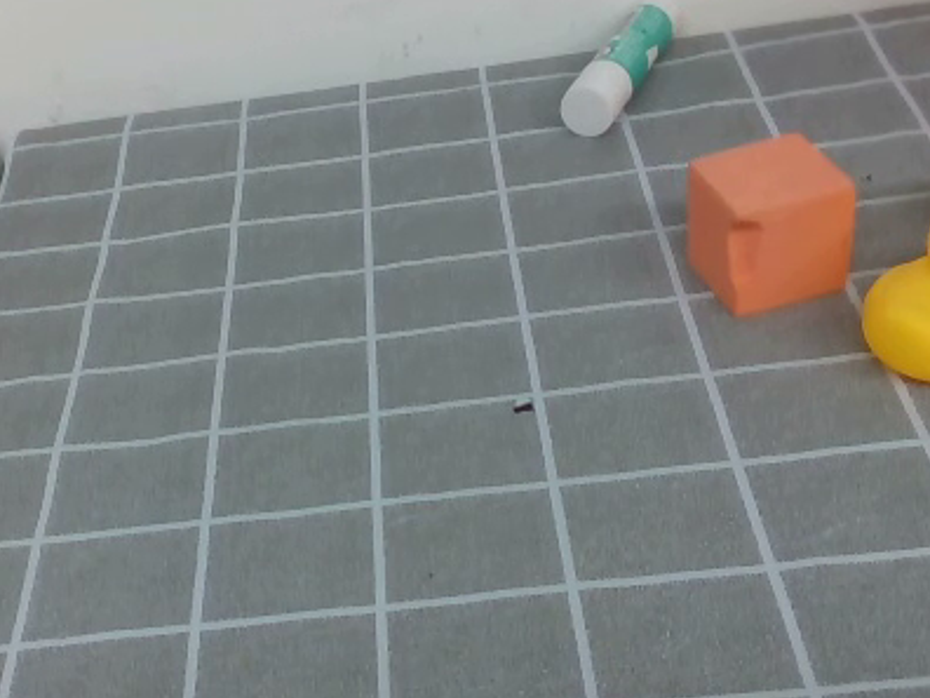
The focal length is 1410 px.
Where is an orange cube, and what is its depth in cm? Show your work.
Pixel: (769, 200)
Edge pixels: (689, 244), (853, 203)
Span in pixels = √((853 - 689)² + (244 - 203)²) = 169 px
Real span ≈ 5.4 cm
Distance from the camera = focal length × real span / span in pixels = 1410 × 5.4 / 169 = 45.1 cm
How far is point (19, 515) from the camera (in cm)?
44.4
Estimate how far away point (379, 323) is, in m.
0.49
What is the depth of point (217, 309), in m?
0.52
